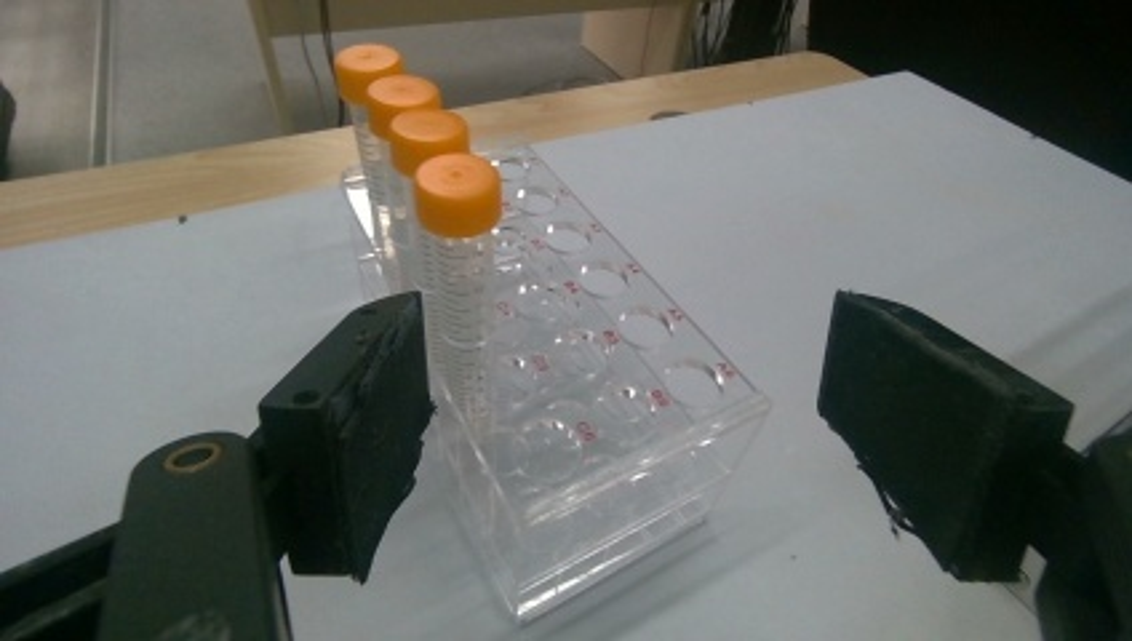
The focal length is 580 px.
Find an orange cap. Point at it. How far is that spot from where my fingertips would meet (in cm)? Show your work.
Where the fingertips would meet: pixel (614, 358), depth ≈ 11.4 cm
Orange cap: pixel (457, 190), depth ≈ 13.3 cm
Ahead = object depth − fingertip depth = 13.3 − 11.4 = 1.9 cm
Right of the fingertips ≈ -3.4 cm
Down from the fingertips ≈ -3.7 cm
Distance = √(ahead² + right² + down²) = √(1.9² + (-3.4)² + (-3.7)²) = 5.4 cm
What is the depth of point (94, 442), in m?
0.21
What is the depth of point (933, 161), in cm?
41.7
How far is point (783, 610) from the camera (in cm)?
19.2
